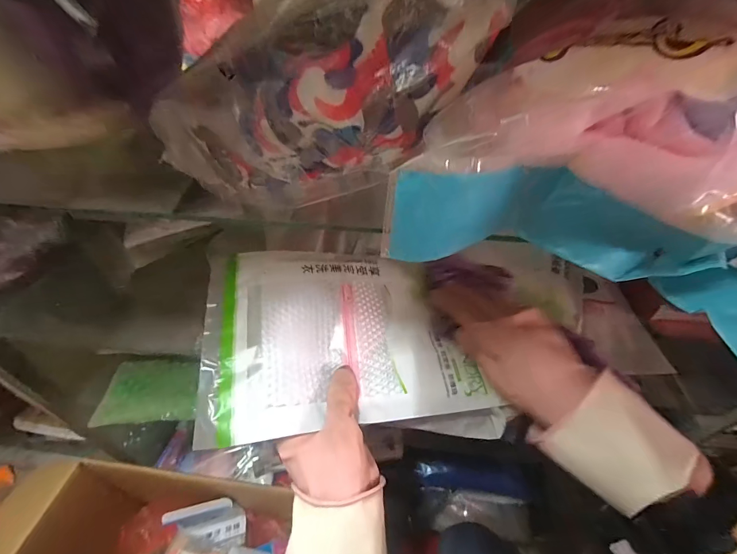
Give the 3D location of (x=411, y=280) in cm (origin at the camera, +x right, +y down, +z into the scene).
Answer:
(4.7, 0.4, 36.2)

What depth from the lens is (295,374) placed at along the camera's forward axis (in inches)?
10.84

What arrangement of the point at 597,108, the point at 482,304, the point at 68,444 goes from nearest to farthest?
the point at 597,108 < the point at 482,304 < the point at 68,444

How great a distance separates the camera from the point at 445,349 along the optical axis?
12.74 inches

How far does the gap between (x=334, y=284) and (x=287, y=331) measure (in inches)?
2.67

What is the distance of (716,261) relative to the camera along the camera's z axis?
0.149 meters

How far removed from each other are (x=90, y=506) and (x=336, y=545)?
1.833 ft

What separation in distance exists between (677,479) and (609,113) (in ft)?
0.822

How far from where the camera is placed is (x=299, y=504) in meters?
0.236

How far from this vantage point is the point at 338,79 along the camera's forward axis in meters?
0.151

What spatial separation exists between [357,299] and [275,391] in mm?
115

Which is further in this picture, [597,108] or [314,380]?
[314,380]

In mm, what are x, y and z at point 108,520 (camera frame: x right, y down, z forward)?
(-443, 416, 563)

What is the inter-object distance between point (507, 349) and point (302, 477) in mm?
193

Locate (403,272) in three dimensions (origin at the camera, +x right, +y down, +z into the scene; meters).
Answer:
(0.039, -0.005, 0.366)

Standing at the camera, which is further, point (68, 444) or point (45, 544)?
point (68, 444)

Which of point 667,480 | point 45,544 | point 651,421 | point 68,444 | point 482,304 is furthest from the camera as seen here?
point 68,444

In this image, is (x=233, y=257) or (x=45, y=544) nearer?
(x=233, y=257)

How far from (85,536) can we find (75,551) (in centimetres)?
2.0

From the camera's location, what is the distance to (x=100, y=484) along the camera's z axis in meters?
0.548

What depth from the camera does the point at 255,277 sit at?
31.7cm

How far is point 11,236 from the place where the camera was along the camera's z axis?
40.1 cm

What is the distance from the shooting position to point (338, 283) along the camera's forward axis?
1.094ft
